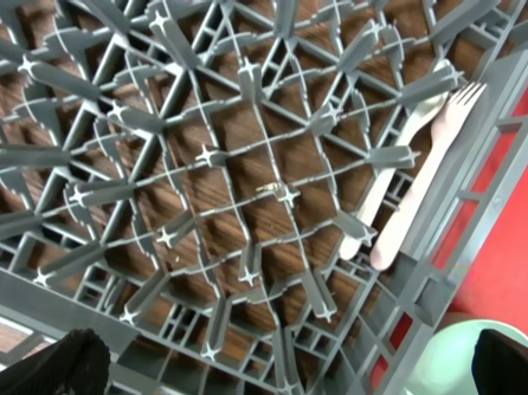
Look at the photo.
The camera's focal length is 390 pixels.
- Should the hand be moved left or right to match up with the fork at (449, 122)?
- Right
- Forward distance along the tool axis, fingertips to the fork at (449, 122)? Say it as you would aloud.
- Twenty-one centimetres
